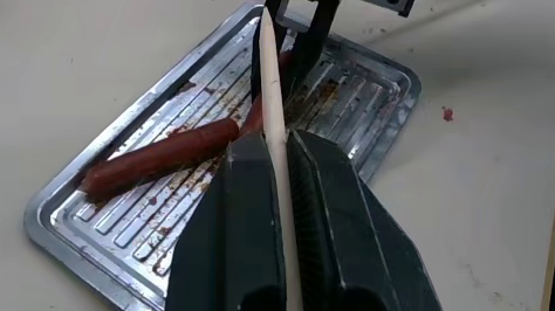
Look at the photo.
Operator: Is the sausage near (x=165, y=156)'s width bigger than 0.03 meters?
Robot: no
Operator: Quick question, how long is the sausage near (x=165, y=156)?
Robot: Approximately 0.087 meters.
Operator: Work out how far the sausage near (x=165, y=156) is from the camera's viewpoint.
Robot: Maybe 0.240 meters.
